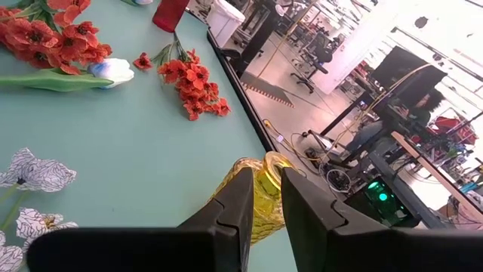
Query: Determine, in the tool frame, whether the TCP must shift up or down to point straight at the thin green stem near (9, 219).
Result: Shift down.
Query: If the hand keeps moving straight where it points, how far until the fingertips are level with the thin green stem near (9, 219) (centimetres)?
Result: About 2.9 centimetres, forward only.
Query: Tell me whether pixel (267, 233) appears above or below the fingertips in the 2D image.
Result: In the 2D image, pixel (267, 233) is below the fingertips.
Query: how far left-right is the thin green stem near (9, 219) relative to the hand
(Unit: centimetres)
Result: 15.9 centimetres left or so.
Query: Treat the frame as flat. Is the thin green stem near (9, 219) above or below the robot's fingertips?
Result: In the frame, the thin green stem near (9, 219) is below the robot's fingertips.
